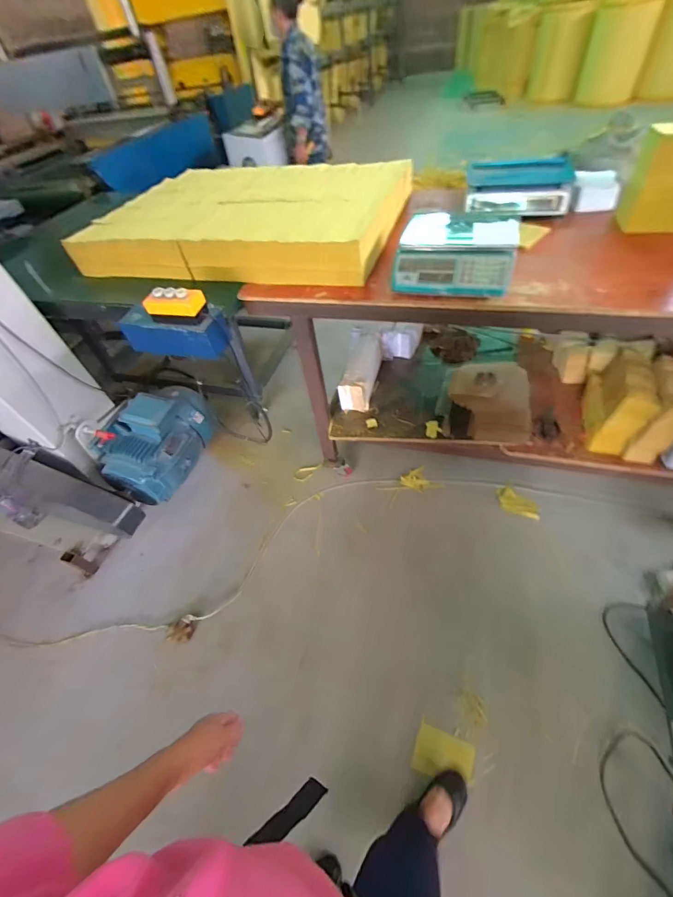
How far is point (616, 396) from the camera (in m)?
1.147
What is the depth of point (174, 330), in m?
1.002
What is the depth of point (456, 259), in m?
0.931
